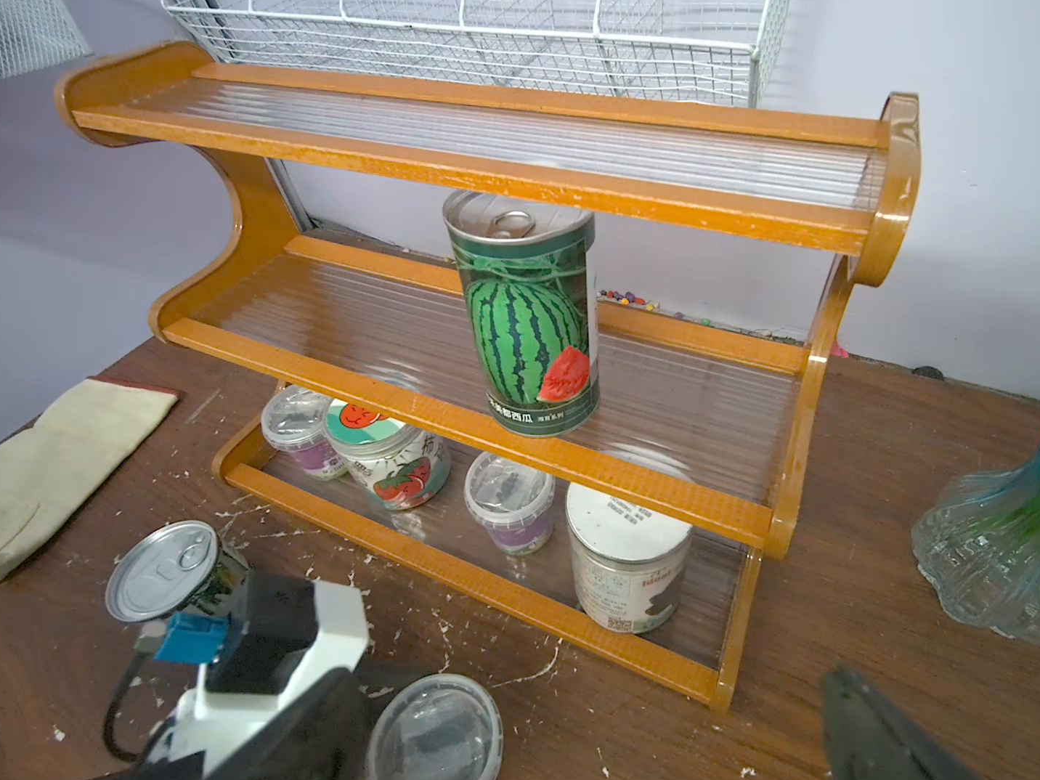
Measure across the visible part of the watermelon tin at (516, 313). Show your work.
Physical size ~ 6.6 cm
Edge pixels: (468, 315), (595, 311)
Size in pixels = sqrt((595 - 468)**2 + (315 - 311)**2) = 127 px
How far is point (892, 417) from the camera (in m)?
0.495
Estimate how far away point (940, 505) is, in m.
0.376
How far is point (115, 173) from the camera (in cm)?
62.0
